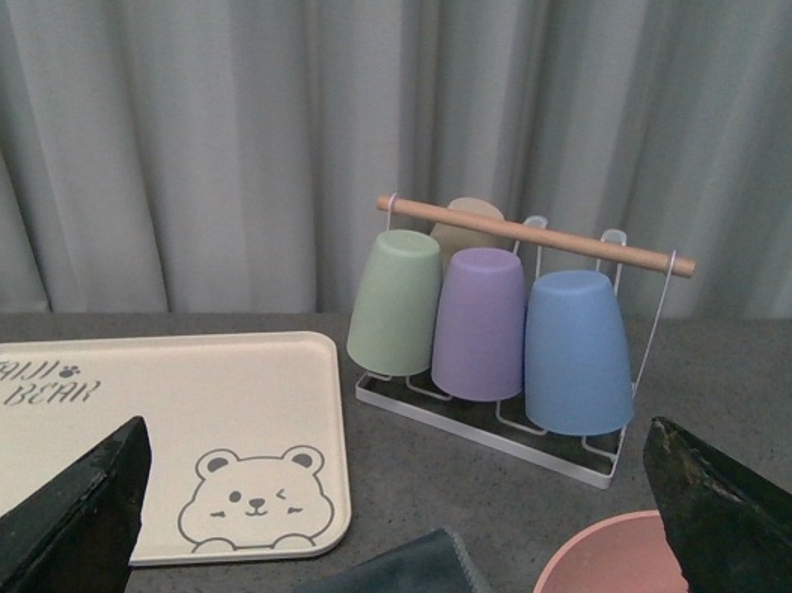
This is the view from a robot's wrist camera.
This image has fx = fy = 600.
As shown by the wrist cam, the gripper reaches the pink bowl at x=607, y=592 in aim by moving down.
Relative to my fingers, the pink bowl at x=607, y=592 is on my right.
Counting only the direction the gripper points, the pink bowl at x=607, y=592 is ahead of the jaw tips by 13.3 cm.
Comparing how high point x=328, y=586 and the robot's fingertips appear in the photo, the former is lower.
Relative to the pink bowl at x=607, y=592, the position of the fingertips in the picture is higher.
